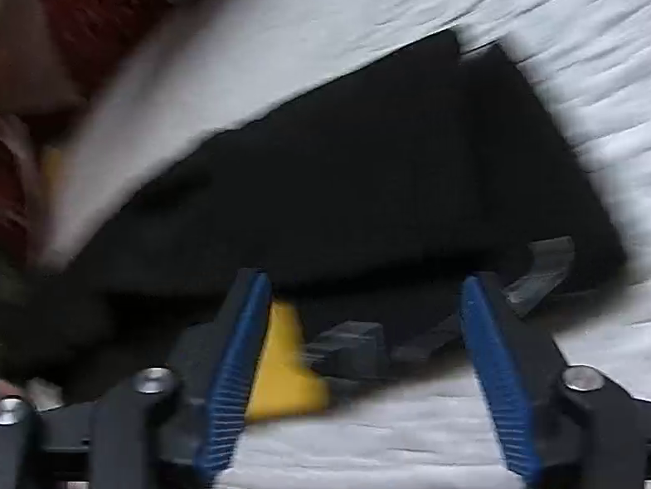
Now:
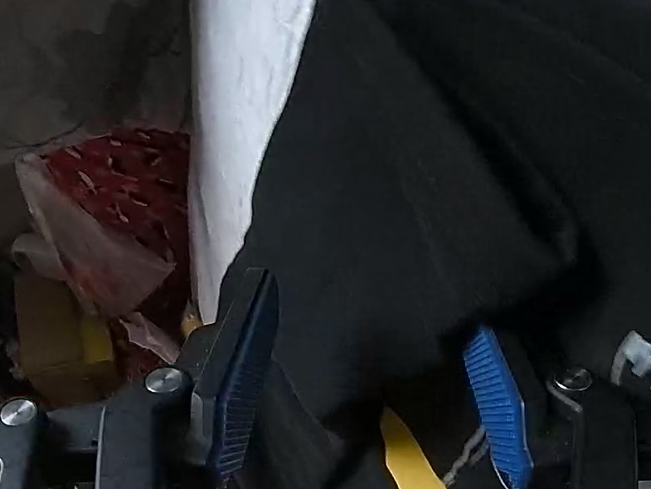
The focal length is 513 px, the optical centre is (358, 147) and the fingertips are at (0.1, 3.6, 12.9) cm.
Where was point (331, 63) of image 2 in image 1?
[398, 80]
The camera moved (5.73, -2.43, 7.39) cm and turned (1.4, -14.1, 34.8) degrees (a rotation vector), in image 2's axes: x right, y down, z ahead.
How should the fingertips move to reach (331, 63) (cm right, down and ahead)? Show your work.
Match in image 1: (398, 80)
Lens distortion: small
With the camera's turn undone = (398, 80) rotated by (-1.4, 14.1, -34.8) degrees = (477, 40)
Shift in x = 477 - 331 = 146 px
Pixels from centre = 477 - 358 = 119 px
Depth = (focal length * move right - pixels from centre * move ahead) / shift = (513 * 5.73 - 119 * 7.39) / 146 = (2939.49 - 879.41) / 146 = 2060.08 / 146 = 14.1 cm
Right of the camera = (x - centre x) * depth / focal length = (331 - 358) * 14.1 / 513 = -0.7 cm
Down from the camera = (y - centre y) * depth / focal length = (63 - 147) * 14.1 / 513 = -2.3 cm
From the fingertips = (right, down, depth) - fingertips = (-0.7, -2.3, 14.1) - (0.1, 3.6, 12.9) = (-0.8, -5.9, 1.2) cm
Between the fingers? no
